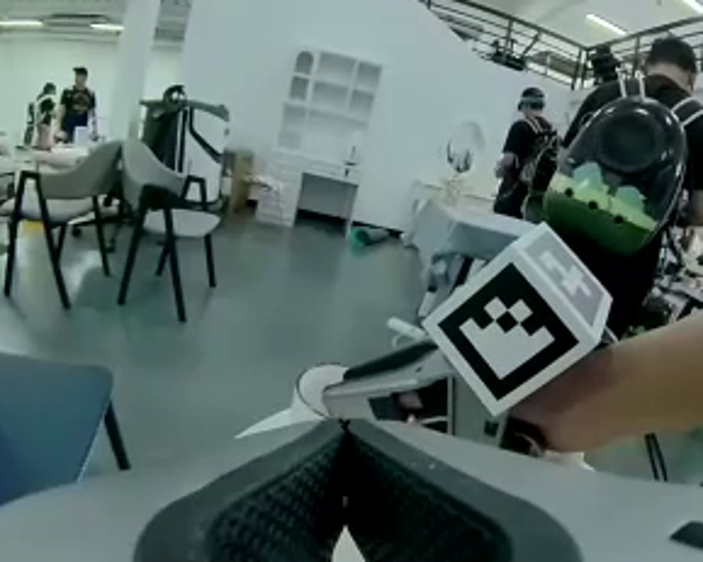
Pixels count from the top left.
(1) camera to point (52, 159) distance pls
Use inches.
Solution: 114.3 in from the camera.
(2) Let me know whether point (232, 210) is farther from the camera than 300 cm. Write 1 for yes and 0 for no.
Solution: 1
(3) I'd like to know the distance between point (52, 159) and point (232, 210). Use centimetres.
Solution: ~211.1 cm
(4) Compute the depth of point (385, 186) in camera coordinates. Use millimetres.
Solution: 4954 mm from the camera.
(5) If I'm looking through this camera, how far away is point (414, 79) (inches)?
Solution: It's roughly 177.4 in from the lens.
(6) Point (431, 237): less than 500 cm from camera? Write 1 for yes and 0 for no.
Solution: 1
